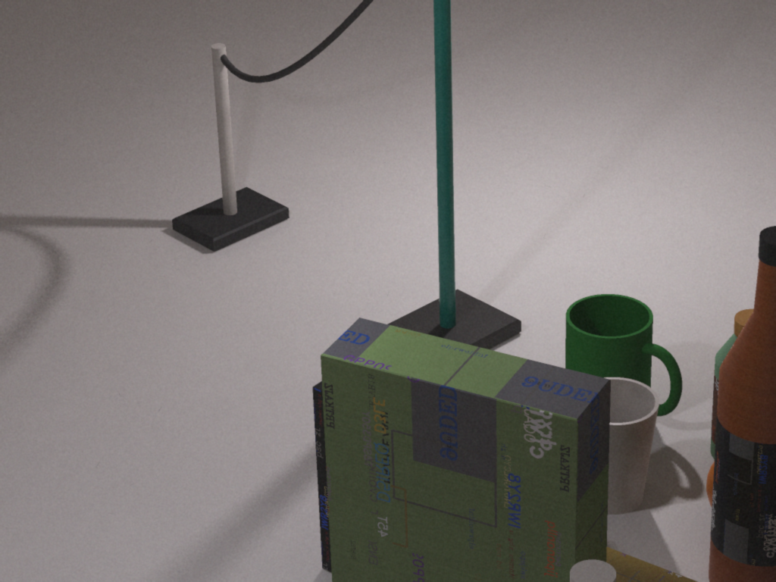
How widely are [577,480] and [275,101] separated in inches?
44.37

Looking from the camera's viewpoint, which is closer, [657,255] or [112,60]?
[657,255]

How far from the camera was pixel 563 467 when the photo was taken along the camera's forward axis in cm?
146.2

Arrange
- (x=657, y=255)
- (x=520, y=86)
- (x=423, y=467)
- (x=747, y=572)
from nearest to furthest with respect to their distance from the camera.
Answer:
(x=423, y=467), (x=747, y=572), (x=657, y=255), (x=520, y=86)

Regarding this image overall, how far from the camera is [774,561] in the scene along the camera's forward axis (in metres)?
1.683

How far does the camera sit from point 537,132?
2422mm

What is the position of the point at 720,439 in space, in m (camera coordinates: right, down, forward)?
(0.245, 0.110, 1.661)

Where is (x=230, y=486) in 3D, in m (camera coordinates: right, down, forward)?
(-0.130, 0.162, 1.865)

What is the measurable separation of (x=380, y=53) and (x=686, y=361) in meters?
0.742

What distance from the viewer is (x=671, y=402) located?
74.05 inches

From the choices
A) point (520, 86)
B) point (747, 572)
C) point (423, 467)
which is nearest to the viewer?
point (423, 467)

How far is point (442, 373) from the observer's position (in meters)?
1.491

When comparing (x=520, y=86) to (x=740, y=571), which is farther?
(x=520, y=86)

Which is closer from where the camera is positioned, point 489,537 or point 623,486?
point 489,537

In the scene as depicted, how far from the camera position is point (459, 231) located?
2.235 meters

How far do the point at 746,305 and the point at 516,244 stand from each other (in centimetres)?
24.4

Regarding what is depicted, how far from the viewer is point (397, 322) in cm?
205.7

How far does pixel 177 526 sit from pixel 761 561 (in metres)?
0.469

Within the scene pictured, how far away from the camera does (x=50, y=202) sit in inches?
91.10

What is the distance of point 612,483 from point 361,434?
334 mm

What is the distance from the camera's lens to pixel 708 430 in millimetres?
1916

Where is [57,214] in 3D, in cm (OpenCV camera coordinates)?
(-33.5, -7.8, 229.2)

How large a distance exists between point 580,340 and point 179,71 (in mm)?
866
